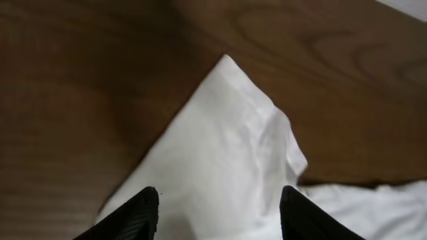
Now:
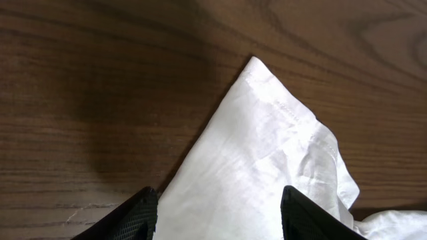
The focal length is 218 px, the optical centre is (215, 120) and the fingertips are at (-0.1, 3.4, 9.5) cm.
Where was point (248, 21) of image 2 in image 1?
[221, 29]
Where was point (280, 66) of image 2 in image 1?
[244, 62]
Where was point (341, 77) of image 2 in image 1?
[294, 75]
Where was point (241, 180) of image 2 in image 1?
[213, 144]
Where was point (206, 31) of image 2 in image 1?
[190, 34]
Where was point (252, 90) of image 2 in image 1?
[224, 79]
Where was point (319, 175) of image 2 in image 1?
[274, 147]
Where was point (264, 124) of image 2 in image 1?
[232, 105]
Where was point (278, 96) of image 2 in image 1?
[244, 85]
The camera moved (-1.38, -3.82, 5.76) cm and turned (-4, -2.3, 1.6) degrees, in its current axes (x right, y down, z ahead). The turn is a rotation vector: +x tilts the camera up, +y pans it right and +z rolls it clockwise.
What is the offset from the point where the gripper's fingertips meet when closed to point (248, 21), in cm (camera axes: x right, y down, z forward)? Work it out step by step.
Match in image 1: (221, 29)
Lens distortion: small
With the camera's turn undone = (221, 29) rotated by (4, 2.3, -1.6) degrees = (227, 10)
Disparity in x = 227 - 248 = -21 px
Pixels from centre = 227 - 215 = 12 px
Depth = (focal length * move right - pixels from centre * move ahead) / disparity = (218 * (-1.38) - 12 * 5.76) / (-21) = (-300.84 - 69.12) / (-21) = -369.96 / (-21) = 17.6 cm
Right of the camera = (x - centre x) * depth / focal length = (248 - 215) * 17.6 / 218 = 2.7 cm
Down from the camera = (y - centre y) * depth / focal length = (21 - 120) * 17.6 / 218 = -8.0 cm
From the fingertips = (right, down, depth) - fingertips = (2.7, -8.0, 17.6) - (-0.1, 3.4, 9.5) = (2.8, -11.4, 8.1) cm
Is that point where the fingertips would close? no
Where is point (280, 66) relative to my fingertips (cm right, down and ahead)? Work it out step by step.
Match in image 1: (244, 62)
Lens distortion: small
With the camera's turn undone = (244, 62) rotated by (4, 2.3, -1.6) degrees = (252, 44)
Disparity in x = 252 - 280 = -28 px
Pixels from centre = 252 - 215 = 37 px
Depth = (focal length * move right - pixels from centre * move ahead) / disparity = (218 * (-1.38) - 37 * 5.76) / (-28) = (-300.84 - 213.12) / (-28) = -513.96 / (-28) = 18.4 cm
Right of the camera = (x - centre x) * depth / focal length = (280 - 215) * 18.4 / 218 = 5.5 cm
Down from the camera = (y - centre y) * depth / focal length = (66 - 120) * 18.4 / 218 = -4.6 cm
From the fingertips = (right, down, depth) - fingertips = (5.5, -4.6, 18.4) - (-0.1, 3.4, 9.5) = (5.6, -8.0, 8.9) cm
Is that point where the fingertips would close? no
